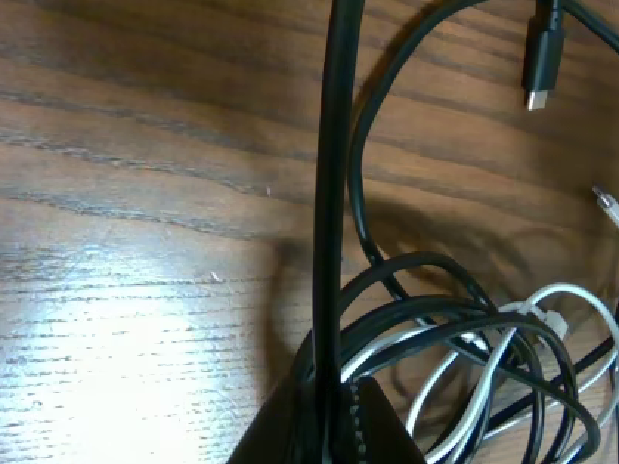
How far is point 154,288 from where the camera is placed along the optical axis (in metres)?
0.146

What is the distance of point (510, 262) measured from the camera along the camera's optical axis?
0.193 metres

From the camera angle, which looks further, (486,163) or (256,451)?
(486,163)

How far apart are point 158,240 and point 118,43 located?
5.3cm

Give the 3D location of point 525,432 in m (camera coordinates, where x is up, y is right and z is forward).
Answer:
(-0.098, 0.106, 0.229)

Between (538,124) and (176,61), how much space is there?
129 millimetres

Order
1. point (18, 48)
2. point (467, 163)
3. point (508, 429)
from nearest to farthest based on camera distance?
point (18, 48), point (467, 163), point (508, 429)

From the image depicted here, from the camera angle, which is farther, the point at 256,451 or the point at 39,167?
the point at 39,167

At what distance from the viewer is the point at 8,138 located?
12.0cm

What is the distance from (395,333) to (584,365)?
113mm

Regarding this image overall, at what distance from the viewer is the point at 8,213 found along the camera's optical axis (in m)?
0.126

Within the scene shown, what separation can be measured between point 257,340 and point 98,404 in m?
0.053

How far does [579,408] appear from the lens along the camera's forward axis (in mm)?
204

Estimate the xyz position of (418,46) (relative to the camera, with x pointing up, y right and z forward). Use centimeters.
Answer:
(5.8, 3.4, 14.8)

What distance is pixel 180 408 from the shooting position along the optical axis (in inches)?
6.44

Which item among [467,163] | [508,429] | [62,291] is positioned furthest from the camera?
[508,429]

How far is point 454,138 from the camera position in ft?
0.537

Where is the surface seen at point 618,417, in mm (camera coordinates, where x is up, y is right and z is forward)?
(-104, 174, 260)

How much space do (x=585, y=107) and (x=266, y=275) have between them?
0.450 ft

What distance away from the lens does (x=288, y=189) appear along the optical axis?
0.491 ft

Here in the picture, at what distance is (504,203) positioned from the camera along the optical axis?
0.181 meters

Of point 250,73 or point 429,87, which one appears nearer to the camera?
point 250,73

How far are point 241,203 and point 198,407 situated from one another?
7.4 cm
